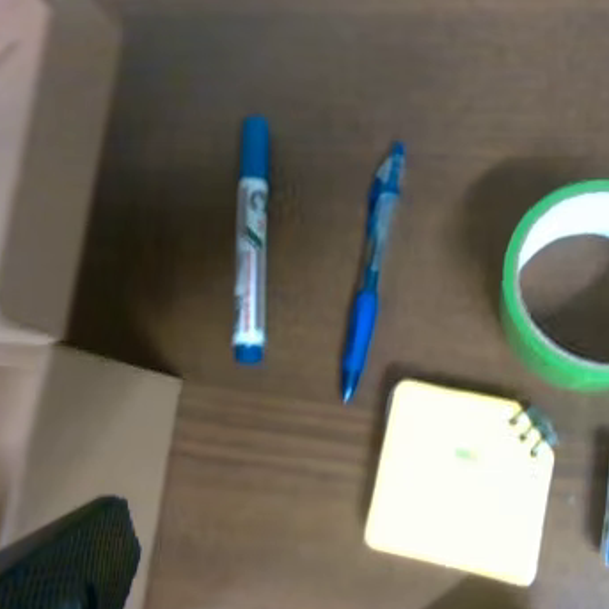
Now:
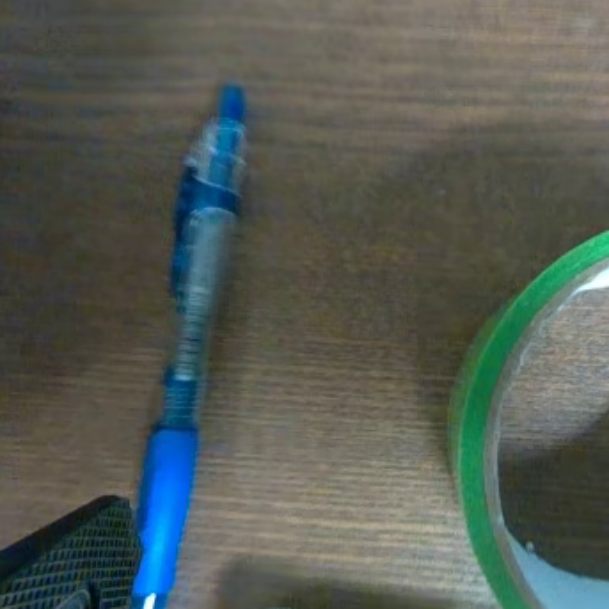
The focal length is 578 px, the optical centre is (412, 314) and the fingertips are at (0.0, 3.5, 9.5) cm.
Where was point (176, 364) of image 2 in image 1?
[371, 262]
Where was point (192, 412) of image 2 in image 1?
[377, 286]
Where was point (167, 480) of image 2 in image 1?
[364, 316]
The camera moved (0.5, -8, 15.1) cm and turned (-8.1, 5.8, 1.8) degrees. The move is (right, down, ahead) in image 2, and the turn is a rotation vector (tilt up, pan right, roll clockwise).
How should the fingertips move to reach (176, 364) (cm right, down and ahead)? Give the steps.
In image 1: (371, 262)
Lens distortion: small
Corrected for the turn = (371, 262) rotated by (8.1, -5.8, -1.8) degrees = (307, 179)
Disparity in y = 179 - 364 = -185 px
Pixels from centre = 179 - 314 = -135 px
Depth = (focal length · move down - pixels from centre · move ahead) / disparity = (578 · (-8) - (-135) · 15.1) / (-185) = (-4624 - (-2038.5)) / (-185) = -2585.5 / (-185) = 14.0 cm
Right of the camera = (x - centre x) · depth / focal length = (176 - 412) · 14.0 / 578 = -5.7 cm
Down from the camera = (y - centre y) · depth / focal length = (364 - 314) · 14.0 / 578 = 1.2 cm
From the fingertips = (right, down, depth) - fingertips = (-5.7, 1.2, 14.0) - (0.0, 3.5, 9.5) = (-5.7, -2.3, 4.5) cm
Would closing now pinch that exact spot? no
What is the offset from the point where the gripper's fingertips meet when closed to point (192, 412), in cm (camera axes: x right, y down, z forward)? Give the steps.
In image 1: (377, 286)
Lens distortion: small
Corrected for the turn = (377, 286) rotated by (8.1, -5.8, -1.8) degrees = (314, 204)
Disparity in y = 204 - 412 = -208 px
Pixels from centre = 204 - 314 = -110 px
Depth = (focal length · move down - pixels from centre · move ahead) / disparity = (578 · (-8) - (-110) · 15.1) / (-208) = (-4624 - (-1661)) / (-208) = -2963 / (-208) = 14.2 cm
Right of the camera = (x - centre x) · depth / focal length = (192 - 412) · 14.2 / 578 = -5.4 cm
Down from the camera = (y - centre y) · depth / focal length = (412 - 314) · 14.2 / 578 = 2.4 cm
From the fingertips = (right, down, depth) - fingertips = (-5.4, 2.4, 14.2) - (0.0, 3.5, 9.5) = (-5.4, -1.1, 4.7) cm
Would closing now pinch that exact spot? no
